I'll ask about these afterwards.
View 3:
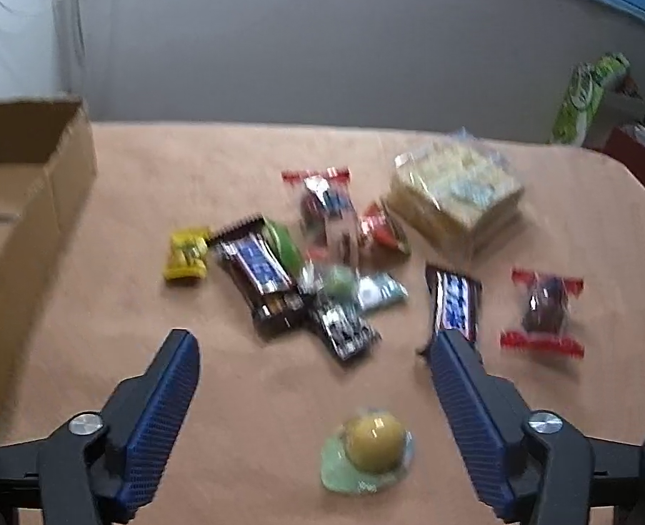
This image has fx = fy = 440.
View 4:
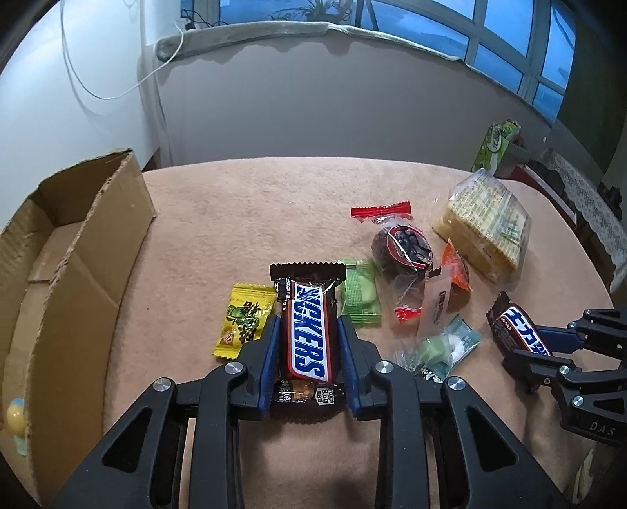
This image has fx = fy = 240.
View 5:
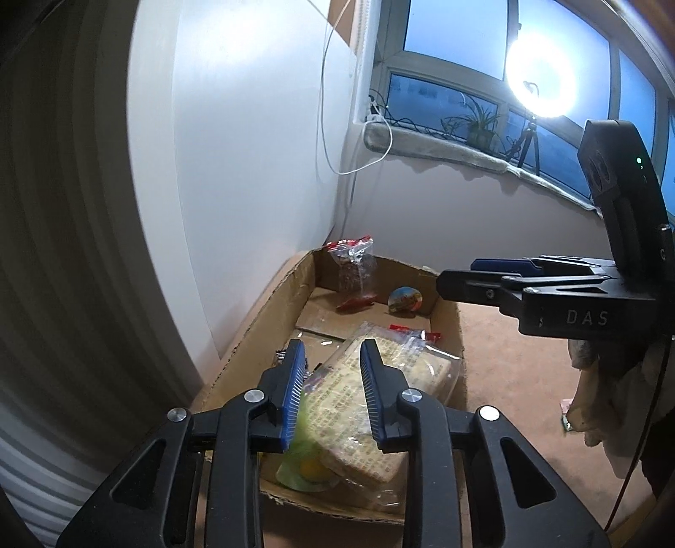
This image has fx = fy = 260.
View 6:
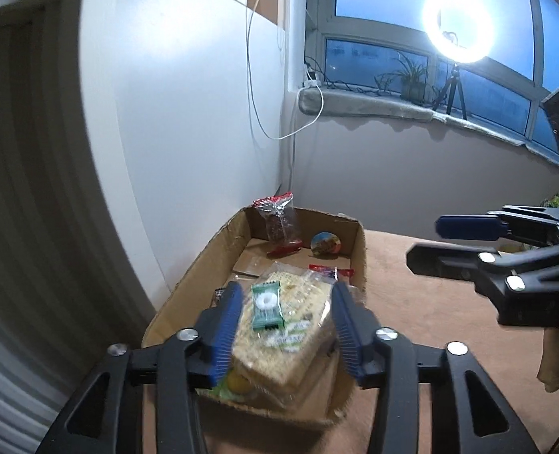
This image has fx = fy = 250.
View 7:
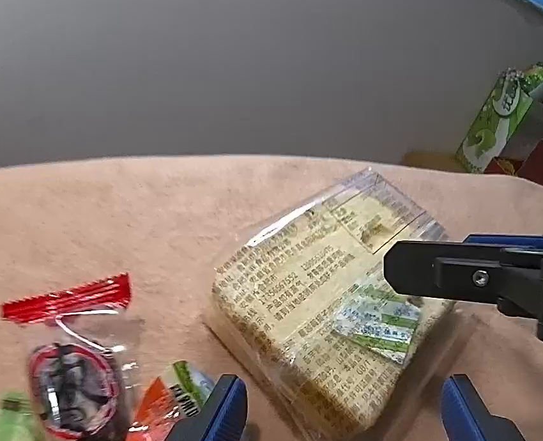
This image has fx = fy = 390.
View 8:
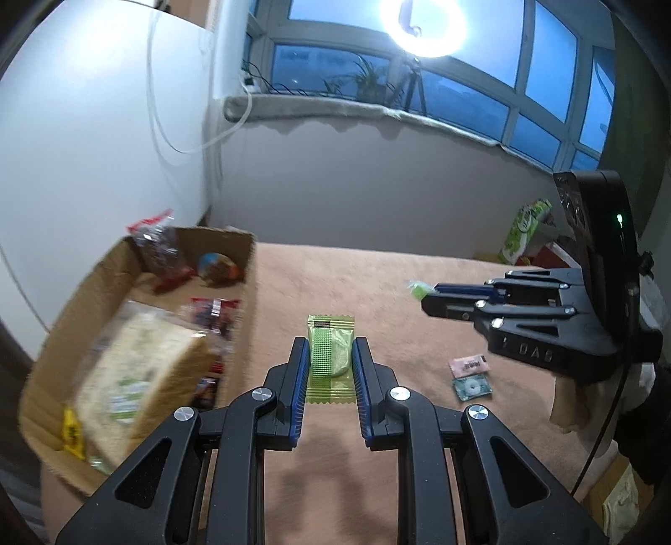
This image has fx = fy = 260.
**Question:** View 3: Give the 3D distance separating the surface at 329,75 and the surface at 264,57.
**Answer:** 13.2 centimetres

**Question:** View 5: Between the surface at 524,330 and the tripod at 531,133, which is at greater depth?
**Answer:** the tripod at 531,133

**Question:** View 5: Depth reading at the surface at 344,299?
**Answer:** 30.1 centimetres

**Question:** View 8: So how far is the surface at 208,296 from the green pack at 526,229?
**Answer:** 104.9 centimetres

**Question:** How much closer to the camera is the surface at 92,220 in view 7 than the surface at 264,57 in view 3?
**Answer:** 55.8 centimetres

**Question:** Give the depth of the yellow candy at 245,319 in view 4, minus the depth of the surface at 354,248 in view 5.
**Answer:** -16.3 centimetres

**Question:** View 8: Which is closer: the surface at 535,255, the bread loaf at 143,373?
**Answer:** the bread loaf at 143,373

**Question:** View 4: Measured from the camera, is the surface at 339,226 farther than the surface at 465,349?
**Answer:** yes

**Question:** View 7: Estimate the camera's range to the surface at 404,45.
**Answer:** 64.3 centimetres

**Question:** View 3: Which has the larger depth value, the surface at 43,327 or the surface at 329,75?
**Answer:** the surface at 329,75

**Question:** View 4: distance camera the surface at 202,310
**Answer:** 13.0 centimetres

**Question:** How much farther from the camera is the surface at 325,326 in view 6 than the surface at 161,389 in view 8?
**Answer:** 7.2 centimetres

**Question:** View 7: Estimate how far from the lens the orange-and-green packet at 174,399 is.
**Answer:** 11.3 centimetres

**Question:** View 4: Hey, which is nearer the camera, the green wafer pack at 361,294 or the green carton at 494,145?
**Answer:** the green wafer pack

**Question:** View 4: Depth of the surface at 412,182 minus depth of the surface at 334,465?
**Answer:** 15.0 centimetres

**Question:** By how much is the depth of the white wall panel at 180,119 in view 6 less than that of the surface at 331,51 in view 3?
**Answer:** 50.7 centimetres

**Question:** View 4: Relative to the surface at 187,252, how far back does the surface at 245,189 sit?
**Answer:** 4.7 centimetres

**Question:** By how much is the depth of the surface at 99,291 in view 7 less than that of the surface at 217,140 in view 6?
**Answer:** 21.4 centimetres

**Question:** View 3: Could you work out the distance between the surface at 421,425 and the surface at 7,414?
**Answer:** 21.6 centimetres

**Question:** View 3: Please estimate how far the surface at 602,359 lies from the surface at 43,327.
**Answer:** 35.7 centimetres

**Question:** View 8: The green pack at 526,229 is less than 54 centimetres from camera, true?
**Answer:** no

